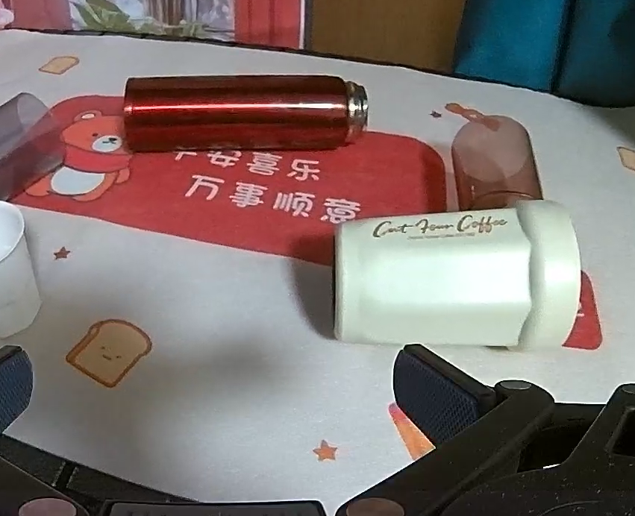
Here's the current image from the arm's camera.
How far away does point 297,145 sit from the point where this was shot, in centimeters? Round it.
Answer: 46 centimeters
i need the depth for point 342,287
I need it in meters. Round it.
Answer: 0.29 meters
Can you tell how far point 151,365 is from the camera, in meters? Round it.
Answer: 0.31 meters
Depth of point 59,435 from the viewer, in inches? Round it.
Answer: 11 inches
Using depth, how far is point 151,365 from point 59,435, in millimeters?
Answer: 69 millimeters
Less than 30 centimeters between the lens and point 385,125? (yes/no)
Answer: no
